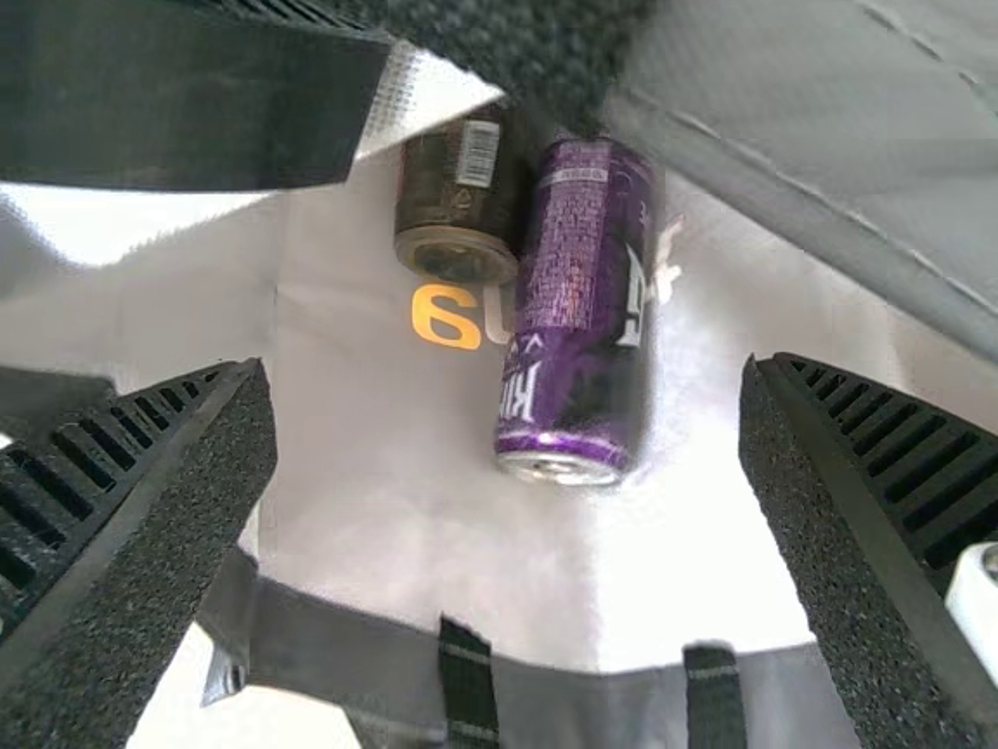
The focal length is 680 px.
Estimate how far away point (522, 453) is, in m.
0.270
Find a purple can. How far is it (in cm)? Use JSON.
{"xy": [579, 307], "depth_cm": 28.2}
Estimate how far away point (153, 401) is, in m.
0.096
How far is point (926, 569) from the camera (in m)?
0.067
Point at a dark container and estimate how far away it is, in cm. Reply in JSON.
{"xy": [456, 203], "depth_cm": 31.2}
